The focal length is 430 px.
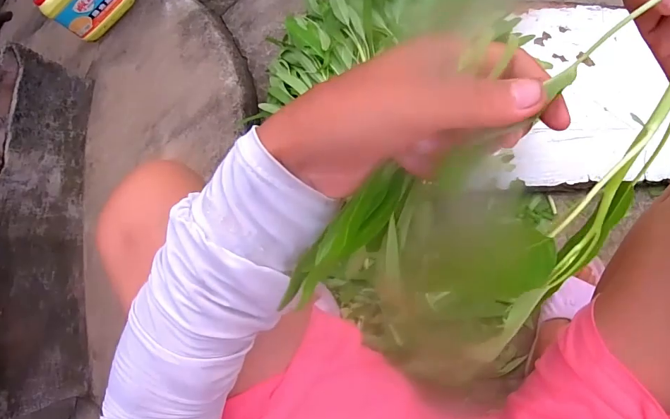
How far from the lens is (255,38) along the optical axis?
0.738m

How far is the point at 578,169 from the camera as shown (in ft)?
1.847

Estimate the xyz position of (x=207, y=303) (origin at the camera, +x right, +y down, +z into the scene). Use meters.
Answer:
(-0.066, 0.043, 0.208)

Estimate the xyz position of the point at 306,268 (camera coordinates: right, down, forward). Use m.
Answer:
(-0.015, 0.030, 0.224)

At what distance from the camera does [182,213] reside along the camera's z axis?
0.206 meters

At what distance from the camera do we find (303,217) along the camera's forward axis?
8.61 inches

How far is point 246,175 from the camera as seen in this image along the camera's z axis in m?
0.194

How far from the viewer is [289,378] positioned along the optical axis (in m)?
0.310

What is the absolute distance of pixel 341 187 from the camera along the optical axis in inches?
8.39

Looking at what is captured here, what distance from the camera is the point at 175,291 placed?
20.8cm

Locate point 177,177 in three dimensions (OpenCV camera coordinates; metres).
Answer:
(-0.116, -0.027, 0.301)

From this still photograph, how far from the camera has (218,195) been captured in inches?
7.88
